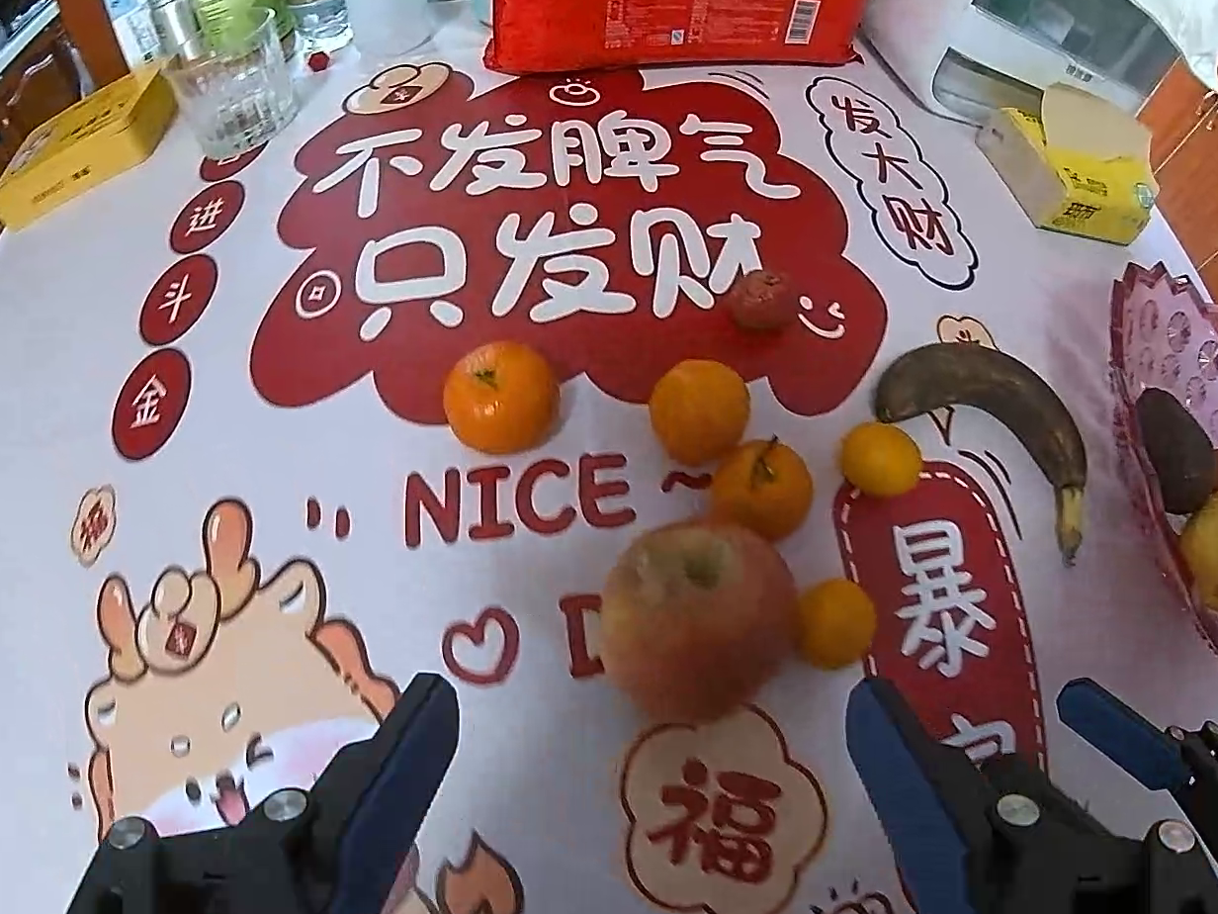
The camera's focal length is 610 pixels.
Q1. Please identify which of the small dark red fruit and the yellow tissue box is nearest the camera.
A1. the small dark red fruit

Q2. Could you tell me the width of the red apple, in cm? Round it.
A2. 6 cm

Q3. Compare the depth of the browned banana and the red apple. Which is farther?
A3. the browned banana

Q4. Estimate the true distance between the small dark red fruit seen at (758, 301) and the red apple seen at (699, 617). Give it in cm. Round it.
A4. 16 cm

